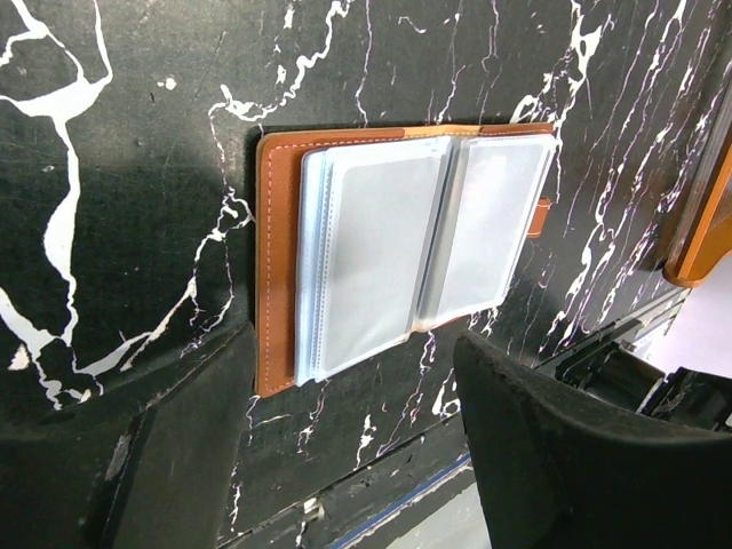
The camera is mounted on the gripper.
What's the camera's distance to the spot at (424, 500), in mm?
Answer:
362 millimetres
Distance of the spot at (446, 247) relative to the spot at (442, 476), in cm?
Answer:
24.4 centimetres
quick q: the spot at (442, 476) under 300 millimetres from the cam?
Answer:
no
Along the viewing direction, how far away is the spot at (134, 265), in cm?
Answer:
12.7 centimetres
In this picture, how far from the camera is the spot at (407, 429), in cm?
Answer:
28.8 centimetres
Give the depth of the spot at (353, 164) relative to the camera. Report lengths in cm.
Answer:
14.6 centimetres
